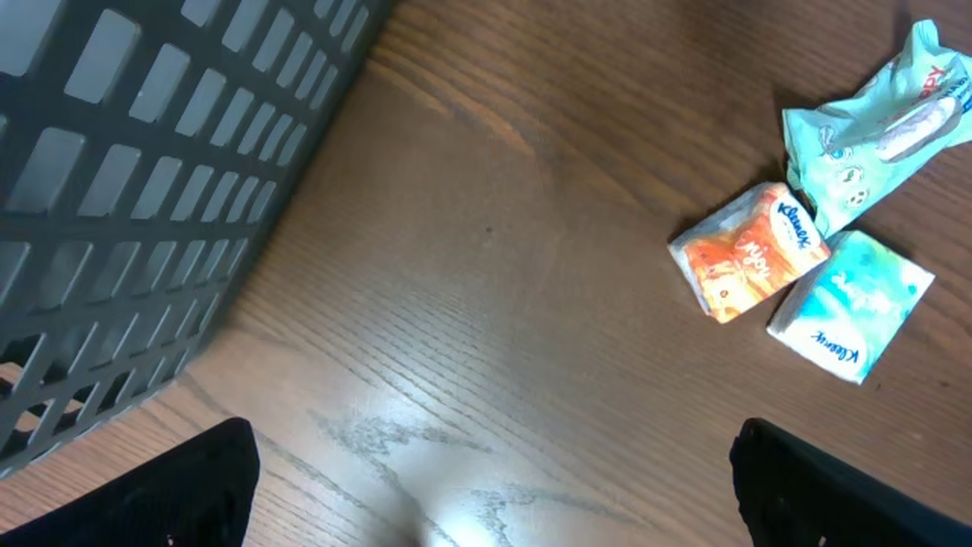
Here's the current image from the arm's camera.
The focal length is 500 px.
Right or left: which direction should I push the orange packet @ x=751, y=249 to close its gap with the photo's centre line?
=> left
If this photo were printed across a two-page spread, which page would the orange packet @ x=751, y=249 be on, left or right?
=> right
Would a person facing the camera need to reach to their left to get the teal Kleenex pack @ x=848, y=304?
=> yes
